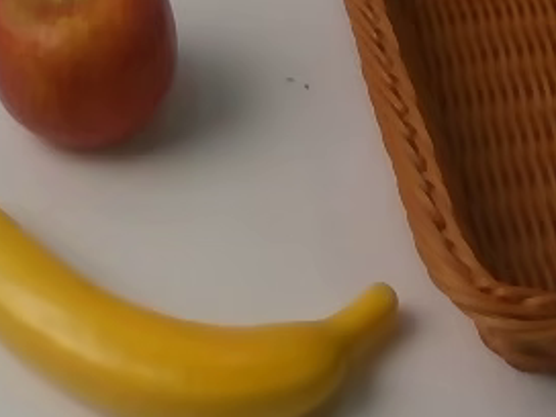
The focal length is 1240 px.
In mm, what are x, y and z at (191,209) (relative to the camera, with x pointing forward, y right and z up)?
(494, -35, 0)

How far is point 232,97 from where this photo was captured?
0.538 m

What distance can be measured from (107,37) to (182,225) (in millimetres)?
79

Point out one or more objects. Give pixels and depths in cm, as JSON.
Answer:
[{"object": "apple", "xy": [78, 41], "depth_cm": 46.5}, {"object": "banana", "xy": [135, 326], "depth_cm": 41.9}, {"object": "basket", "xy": [383, 68], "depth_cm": 46.1}]

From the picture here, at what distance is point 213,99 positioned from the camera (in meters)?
0.536

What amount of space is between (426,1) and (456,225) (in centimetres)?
17.6

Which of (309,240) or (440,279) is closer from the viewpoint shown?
(440,279)

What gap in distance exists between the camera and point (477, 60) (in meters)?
0.534

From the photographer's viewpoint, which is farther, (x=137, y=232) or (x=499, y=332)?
(x=137, y=232)

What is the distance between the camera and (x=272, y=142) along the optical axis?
52.1 cm

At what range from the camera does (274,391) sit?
0.407 m

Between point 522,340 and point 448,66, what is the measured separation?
16.9 cm

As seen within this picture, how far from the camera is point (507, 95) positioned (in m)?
0.521

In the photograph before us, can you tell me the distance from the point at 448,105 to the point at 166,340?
17.0 centimetres

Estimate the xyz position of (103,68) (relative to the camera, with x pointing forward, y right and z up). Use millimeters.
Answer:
(469, -66, 53)

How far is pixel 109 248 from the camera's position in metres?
0.479

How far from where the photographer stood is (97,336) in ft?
1.364

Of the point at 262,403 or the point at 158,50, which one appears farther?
the point at 158,50
